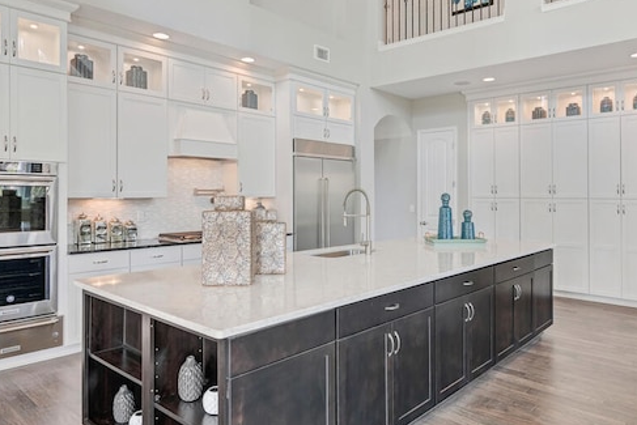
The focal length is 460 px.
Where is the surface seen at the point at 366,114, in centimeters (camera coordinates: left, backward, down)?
(-71, -665, -143)

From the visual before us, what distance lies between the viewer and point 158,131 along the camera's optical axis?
483 cm

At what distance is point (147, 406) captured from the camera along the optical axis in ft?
6.90

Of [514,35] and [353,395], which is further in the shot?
[514,35]

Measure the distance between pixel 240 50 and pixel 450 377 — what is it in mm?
3820

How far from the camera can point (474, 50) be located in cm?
541

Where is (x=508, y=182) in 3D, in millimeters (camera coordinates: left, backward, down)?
(-2741, -6539, -437)

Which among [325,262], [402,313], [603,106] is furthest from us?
[603,106]

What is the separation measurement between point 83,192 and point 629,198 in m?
6.07

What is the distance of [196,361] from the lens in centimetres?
224

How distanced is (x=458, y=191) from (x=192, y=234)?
13.4ft

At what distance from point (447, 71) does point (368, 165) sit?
1738mm

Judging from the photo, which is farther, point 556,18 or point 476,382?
point 556,18

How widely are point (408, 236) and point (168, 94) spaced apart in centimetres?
456

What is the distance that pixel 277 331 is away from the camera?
6.16 feet

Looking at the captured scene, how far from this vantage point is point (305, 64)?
5650mm

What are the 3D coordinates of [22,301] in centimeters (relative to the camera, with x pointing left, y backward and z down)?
(231, -380, 69)

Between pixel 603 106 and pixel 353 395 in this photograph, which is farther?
pixel 603 106

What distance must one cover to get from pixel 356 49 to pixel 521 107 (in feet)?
8.11

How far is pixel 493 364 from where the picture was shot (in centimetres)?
341

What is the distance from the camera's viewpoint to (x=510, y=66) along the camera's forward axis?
5.31 m

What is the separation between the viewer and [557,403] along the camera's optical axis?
302 centimetres

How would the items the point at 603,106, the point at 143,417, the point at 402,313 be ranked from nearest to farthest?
the point at 143,417 < the point at 402,313 < the point at 603,106
